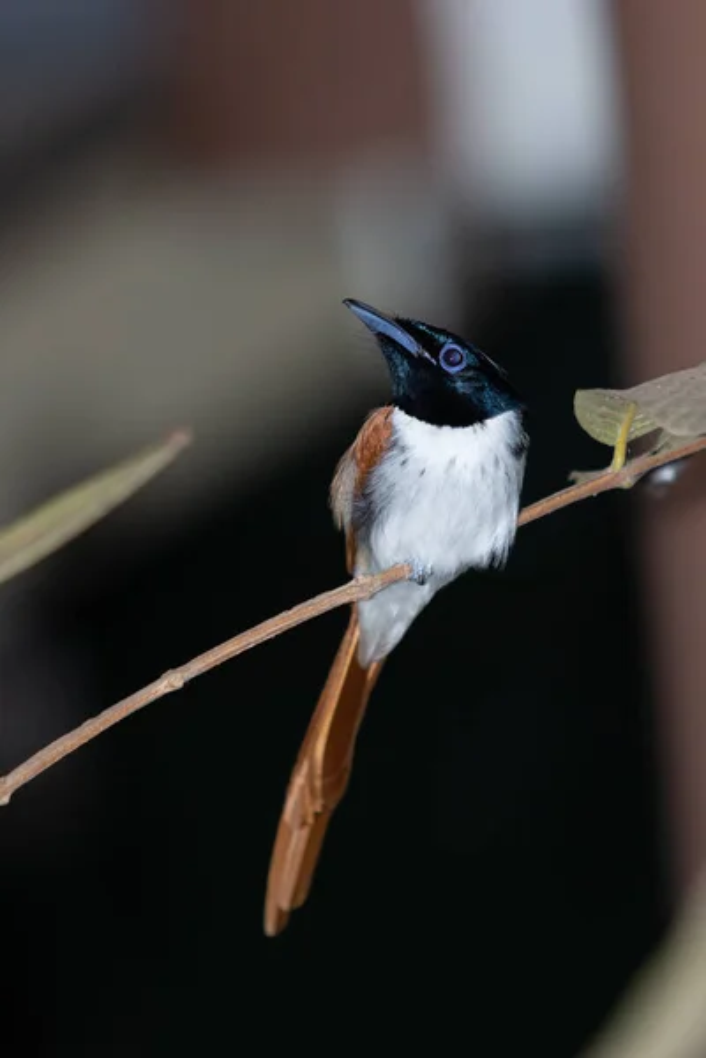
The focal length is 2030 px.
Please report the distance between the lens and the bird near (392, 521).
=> 0.595m.
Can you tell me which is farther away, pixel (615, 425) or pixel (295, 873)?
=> Pixel (295, 873).
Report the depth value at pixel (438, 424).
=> 0.570m.
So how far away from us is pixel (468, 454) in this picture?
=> 0.580m.
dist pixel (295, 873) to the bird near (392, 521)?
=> 0.121m.
